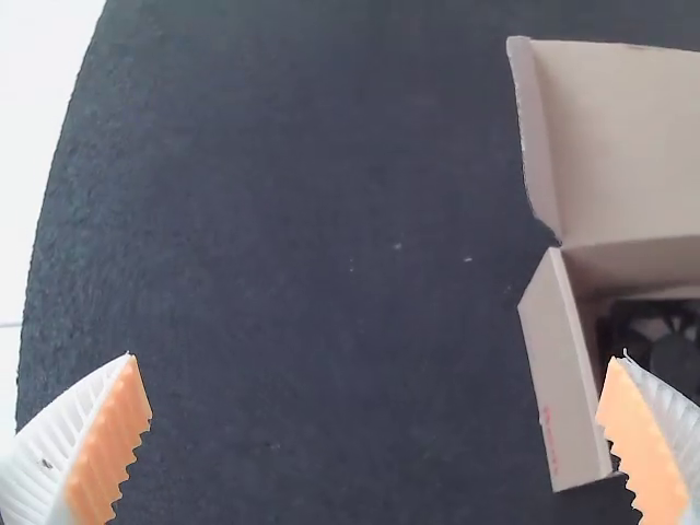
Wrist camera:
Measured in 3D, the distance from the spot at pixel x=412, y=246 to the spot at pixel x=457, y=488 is 16.6 cm.
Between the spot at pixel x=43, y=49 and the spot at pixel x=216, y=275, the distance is 38.4 cm.
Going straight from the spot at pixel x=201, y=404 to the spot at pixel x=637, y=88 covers 33.7 cm.
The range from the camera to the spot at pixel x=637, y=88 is 32.4 cm.
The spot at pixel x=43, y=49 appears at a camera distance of 52.6 cm.
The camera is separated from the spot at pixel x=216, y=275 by 40.0 cm.
